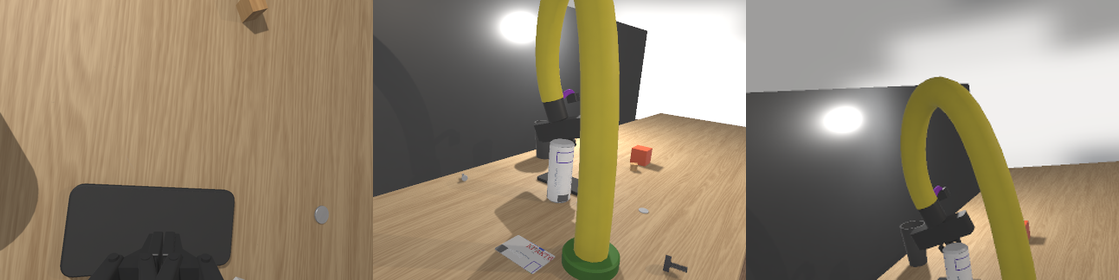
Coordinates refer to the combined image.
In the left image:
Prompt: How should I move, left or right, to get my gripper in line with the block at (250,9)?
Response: Right.

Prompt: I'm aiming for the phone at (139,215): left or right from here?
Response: Left.

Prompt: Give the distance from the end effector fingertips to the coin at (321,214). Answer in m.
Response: 0.221 m.

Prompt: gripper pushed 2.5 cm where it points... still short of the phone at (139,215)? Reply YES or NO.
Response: YES.

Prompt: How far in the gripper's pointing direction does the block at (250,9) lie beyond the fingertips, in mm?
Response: 112 mm.

